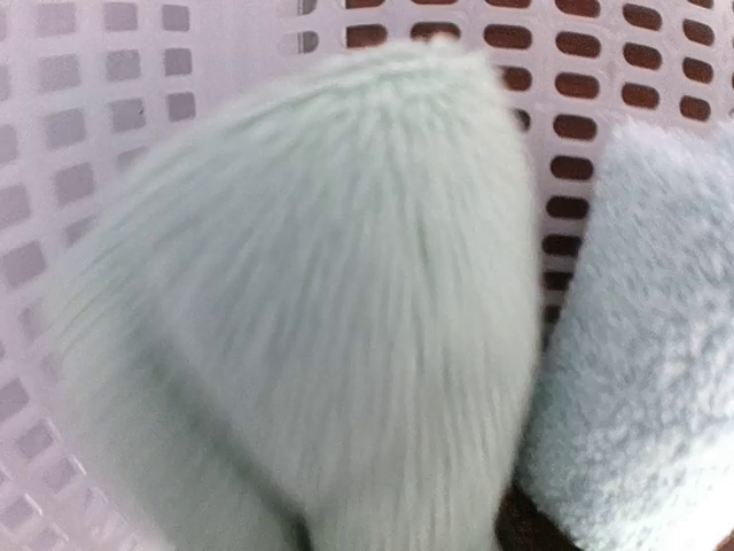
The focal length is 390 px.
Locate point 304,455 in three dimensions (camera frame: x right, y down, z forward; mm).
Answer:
(-13, 30, 64)

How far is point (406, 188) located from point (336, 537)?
66mm

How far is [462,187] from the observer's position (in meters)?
0.07

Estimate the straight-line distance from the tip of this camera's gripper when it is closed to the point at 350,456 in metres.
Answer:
0.04

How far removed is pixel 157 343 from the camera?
0.212 ft

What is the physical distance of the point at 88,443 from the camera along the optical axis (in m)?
0.06

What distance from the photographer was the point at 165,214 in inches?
2.56

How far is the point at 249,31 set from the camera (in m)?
0.08

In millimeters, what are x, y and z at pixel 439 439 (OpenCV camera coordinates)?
(11, 27, 64)

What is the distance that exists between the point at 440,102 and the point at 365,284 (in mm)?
38

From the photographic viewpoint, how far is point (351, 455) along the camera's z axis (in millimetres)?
63

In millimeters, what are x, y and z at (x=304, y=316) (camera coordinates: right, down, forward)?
(-12, 5, 63)

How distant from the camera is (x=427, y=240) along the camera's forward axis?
65 mm

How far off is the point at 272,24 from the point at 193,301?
67 millimetres

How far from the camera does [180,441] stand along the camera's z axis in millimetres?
65

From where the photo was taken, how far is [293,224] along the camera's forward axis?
0.208ft

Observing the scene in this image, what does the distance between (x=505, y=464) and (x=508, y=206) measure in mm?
52

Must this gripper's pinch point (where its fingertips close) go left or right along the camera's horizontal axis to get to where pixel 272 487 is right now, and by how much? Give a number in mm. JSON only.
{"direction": "left", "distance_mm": 21}

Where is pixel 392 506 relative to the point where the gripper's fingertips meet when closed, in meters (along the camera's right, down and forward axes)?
(0.002, -0.013, -0.031)

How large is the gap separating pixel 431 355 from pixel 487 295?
16 mm

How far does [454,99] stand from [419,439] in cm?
6.4
